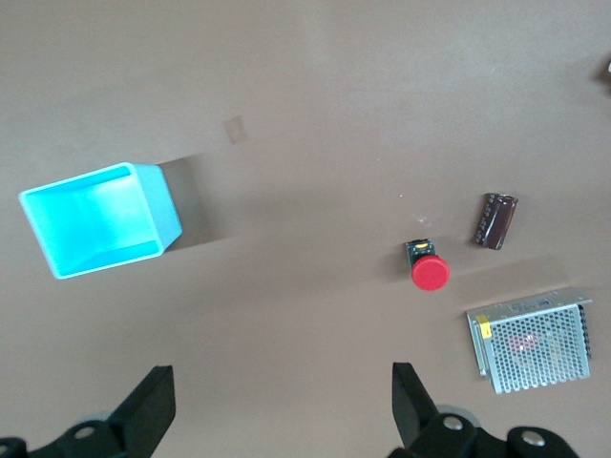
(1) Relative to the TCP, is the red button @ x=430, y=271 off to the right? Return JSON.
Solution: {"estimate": true}
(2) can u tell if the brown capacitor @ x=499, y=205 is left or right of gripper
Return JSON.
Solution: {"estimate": "right"}
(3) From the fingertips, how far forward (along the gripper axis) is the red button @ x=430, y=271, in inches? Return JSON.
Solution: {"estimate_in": 8.7}
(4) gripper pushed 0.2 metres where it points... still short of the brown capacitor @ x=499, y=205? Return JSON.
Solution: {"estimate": true}
